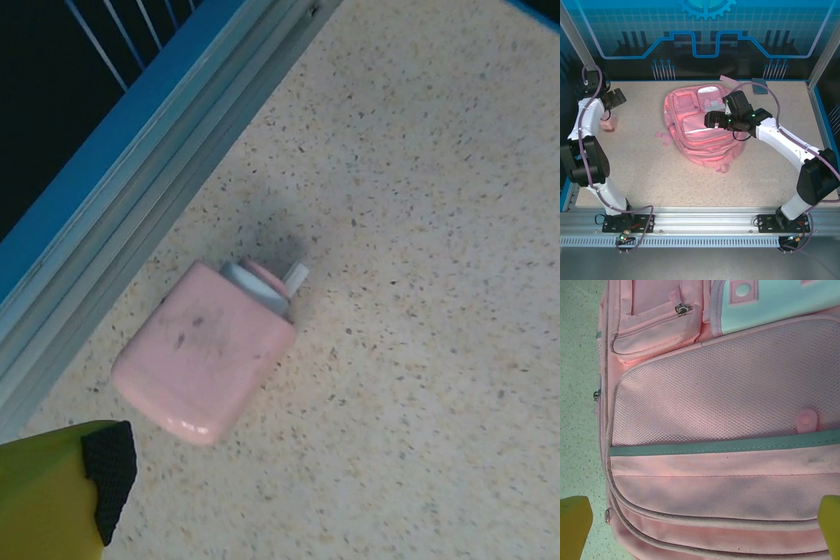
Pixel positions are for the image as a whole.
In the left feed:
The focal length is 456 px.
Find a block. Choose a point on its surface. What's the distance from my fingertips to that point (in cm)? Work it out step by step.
Where the fingertips would meet: at (350, 446), depth ~ 9.3 cm
Block: at (204, 350), depth ~ 18.2 cm
Ahead = object depth - fingertip depth = 18.2 - 9.3 = 8.9 cm
Right of the fingertips ~ -5.7 cm
Down from the fingertips ~ -0.6 cm
Distance = sqrt(ahead**2 + right**2 + down**2) = sqrt(8.9**2 + (-5.7)**2 + (-0.6)**2) = 10.6 cm
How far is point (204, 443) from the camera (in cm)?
18.2
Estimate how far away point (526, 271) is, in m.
0.287
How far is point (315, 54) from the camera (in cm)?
30.2
